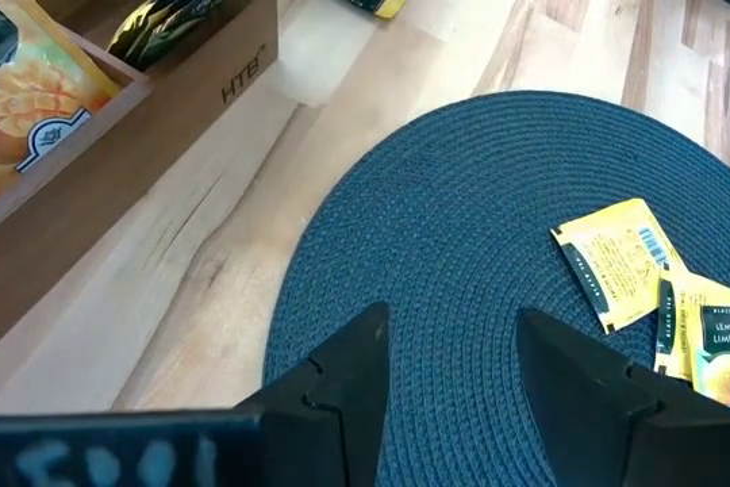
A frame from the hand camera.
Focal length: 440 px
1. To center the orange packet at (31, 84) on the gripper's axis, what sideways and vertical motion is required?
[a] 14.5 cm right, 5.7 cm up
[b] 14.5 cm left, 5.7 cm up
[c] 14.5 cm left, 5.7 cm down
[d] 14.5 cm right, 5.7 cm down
b
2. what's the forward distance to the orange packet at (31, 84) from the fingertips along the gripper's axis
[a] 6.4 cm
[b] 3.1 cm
a
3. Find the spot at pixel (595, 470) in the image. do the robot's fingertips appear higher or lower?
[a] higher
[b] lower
a
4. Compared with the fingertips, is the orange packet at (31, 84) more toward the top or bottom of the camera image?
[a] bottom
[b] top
b
